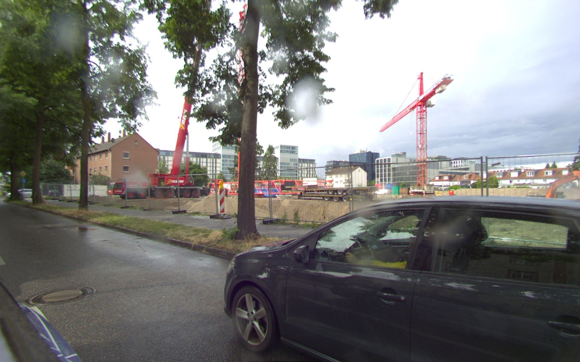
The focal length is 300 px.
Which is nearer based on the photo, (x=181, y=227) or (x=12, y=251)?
(x=12, y=251)

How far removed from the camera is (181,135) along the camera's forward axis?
169ft

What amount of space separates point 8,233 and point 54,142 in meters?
21.3

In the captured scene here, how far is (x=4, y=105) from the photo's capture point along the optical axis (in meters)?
20.5

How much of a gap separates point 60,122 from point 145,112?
47.8 ft

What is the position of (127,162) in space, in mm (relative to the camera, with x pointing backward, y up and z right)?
(-61651, 3471, -32357)

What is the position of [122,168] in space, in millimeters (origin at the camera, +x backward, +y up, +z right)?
(-60949, 2206, -32987)

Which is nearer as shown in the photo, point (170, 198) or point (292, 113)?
point (292, 113)

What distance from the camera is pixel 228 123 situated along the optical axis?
9440 millimetres

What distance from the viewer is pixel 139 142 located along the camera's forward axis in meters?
63.6

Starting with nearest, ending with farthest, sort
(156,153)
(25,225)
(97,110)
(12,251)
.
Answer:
1. (12,251)
2. (25,225)
3. (97,110)
4. (156,153)

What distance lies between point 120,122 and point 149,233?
1216 centimetres

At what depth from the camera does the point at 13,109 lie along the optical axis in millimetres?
20266

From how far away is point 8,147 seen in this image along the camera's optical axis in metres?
29.8

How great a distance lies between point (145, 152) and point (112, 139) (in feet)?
22.6

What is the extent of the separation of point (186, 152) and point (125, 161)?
18.4 m

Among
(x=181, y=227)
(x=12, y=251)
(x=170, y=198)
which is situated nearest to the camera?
(x=12, y=251)

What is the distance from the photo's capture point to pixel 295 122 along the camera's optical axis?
369 inches

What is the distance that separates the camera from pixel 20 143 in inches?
1069

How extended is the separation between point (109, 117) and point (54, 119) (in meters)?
13.0

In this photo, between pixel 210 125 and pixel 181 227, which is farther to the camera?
pixel 181 227

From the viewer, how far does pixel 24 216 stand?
16768 mm

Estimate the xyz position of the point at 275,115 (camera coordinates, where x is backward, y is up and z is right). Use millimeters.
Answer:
(-9671, 2000, -337)
